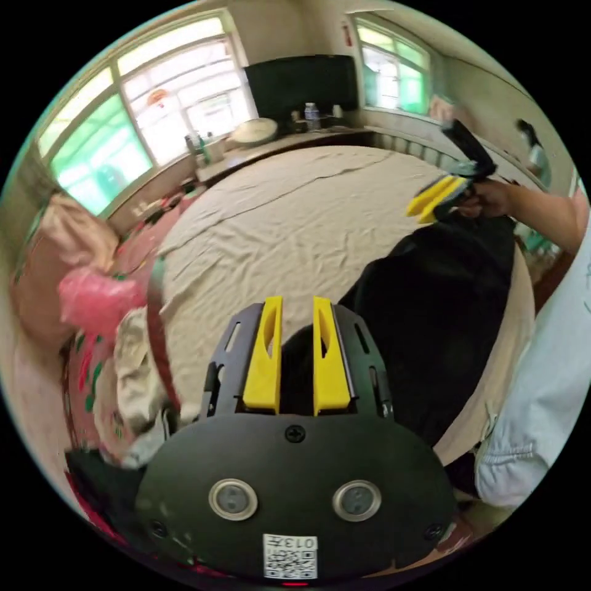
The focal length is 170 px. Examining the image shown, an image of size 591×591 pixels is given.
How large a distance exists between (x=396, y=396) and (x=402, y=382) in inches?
0.93

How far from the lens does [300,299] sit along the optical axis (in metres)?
0.36

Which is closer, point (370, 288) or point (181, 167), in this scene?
point (370, 288)

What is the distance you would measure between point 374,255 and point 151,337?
63.0cm

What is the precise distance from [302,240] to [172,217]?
1.11 metres

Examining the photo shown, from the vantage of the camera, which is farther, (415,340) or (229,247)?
(229,247)

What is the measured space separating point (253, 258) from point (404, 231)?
1.386ft

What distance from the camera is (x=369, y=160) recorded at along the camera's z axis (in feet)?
2.28

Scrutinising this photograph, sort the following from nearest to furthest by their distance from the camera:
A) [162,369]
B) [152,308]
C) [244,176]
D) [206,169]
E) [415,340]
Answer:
1. [415,340]
2. [162,369]
3. [152,308]
4. [244,176]
5. [206,169]

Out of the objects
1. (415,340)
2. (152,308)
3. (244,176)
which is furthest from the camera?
(244,176)

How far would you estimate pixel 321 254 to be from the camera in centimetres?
40.7

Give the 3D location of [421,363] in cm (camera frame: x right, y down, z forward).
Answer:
(19.7, 10.0, 22.6)

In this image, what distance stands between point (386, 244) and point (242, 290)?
372mm

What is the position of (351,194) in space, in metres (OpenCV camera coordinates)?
(0.189, -0.376, 0.528)

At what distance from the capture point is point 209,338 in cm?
34.4

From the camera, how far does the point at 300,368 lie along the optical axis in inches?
9.75

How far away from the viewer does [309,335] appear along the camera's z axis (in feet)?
0.86

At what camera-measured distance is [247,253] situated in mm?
449

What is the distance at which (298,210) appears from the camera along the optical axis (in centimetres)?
51.3

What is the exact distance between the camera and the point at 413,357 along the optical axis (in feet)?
0.77

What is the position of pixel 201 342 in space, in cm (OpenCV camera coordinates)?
(-21.4, 9.2, 34.3)

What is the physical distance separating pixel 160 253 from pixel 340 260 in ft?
2.20

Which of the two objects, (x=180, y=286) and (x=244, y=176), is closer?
(x=180, y=286)
